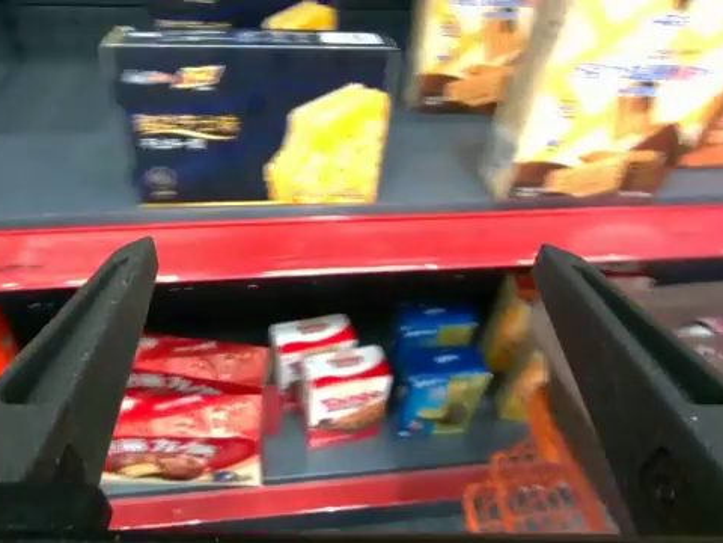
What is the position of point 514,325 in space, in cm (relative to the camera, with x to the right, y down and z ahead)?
(22.8, 8.3, 77.7)

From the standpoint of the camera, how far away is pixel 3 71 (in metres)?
0.456

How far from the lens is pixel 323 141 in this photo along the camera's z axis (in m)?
0.323

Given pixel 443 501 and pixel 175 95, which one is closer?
pixel 175 95

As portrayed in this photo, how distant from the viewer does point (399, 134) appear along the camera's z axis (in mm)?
456

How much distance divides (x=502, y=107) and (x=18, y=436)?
0.364 meters

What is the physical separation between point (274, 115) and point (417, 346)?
50.7 centimetres

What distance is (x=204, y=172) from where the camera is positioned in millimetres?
320

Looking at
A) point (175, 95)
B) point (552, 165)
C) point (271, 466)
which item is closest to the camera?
point (175, 95)

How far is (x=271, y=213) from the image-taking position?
344 millimetres

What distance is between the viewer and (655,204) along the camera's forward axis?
41.2cm

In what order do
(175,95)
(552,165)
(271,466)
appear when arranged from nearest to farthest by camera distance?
(175,95) < (552,165) < (271,466)

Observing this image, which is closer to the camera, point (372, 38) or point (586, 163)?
point (372, 38)

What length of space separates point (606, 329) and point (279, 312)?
74.0 cm

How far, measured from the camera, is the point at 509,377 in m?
0.816

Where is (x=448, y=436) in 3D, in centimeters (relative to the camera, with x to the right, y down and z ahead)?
(13.3, 26.3, 79.5)

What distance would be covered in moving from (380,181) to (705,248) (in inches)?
11.05

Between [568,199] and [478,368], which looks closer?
[568,199]

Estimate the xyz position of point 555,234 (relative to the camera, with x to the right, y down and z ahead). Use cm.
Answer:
(14.8, -2.8, 39.9)

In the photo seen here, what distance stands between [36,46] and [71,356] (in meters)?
0.559

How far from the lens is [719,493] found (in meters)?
0.071

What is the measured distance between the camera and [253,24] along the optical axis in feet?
1.424

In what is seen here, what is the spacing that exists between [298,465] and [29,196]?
54.6 cm
